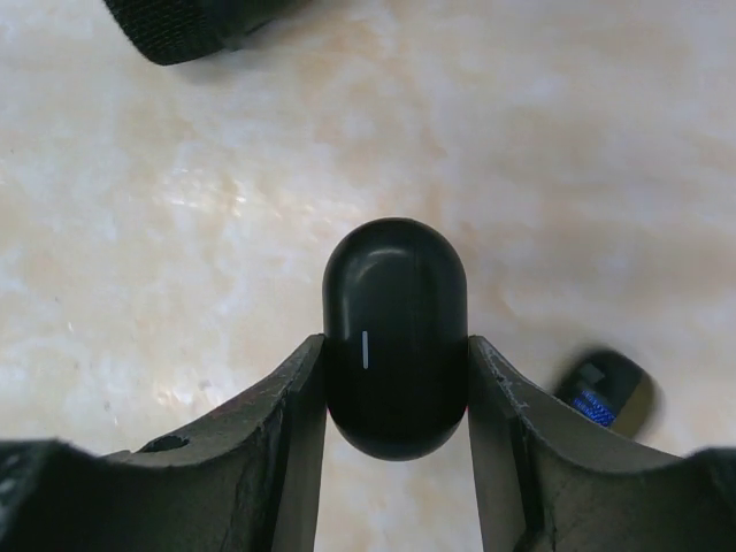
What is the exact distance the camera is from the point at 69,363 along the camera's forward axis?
237 mm

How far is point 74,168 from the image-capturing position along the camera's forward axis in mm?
230

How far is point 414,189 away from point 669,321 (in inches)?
5.32

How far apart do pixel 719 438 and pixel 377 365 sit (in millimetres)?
202

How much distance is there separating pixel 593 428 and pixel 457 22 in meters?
0.193

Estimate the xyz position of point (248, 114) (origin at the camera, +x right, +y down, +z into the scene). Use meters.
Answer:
(-0.052, -0.071, 0.224)

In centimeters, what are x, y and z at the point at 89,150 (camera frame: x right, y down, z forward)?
(-12.1, -5.5, 22.9)

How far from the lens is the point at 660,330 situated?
0.727ft

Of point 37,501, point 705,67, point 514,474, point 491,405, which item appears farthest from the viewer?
point 705,67

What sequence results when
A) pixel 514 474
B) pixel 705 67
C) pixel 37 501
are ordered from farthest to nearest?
1. pixel 705 67
2. pixel 514 474
3. pixel 37 501

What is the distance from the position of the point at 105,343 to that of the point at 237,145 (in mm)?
108

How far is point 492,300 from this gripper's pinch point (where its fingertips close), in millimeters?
90

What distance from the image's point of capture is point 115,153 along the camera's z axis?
0.748ft

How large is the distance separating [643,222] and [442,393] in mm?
151

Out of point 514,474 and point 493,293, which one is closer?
point 514,474

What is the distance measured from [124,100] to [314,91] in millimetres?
82

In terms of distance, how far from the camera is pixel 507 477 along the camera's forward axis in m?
0.088

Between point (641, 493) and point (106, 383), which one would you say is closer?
point (641, 493)

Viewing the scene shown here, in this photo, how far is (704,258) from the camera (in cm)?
21.8

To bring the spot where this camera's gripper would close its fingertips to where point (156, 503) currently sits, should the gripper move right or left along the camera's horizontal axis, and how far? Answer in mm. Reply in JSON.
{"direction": "left", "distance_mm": 30}

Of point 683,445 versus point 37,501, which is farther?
point 683,445

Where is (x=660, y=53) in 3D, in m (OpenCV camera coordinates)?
(0.132, -0.101, 0.212)

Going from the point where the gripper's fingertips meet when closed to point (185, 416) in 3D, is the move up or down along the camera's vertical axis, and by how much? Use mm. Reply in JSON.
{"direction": "down", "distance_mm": 44}

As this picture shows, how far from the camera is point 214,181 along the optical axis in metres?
0.227

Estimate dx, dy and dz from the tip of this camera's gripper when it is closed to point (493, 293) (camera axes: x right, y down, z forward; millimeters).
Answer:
(48, -13, 76)

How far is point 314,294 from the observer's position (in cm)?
22.9

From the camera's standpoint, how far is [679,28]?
0.690 feet
